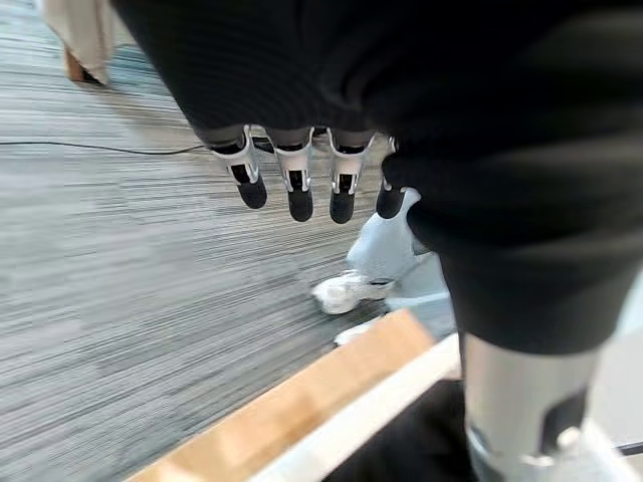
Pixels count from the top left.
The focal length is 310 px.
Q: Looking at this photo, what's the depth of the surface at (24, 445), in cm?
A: Approx. 45.1 cm
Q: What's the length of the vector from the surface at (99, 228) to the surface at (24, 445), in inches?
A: Approx. 16.5 in
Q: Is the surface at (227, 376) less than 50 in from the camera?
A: Yes
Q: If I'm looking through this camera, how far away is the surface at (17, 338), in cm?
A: Approx. 51.7 cm
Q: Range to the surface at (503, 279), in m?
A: Approx. 0.060 m
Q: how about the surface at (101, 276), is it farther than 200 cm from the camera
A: No
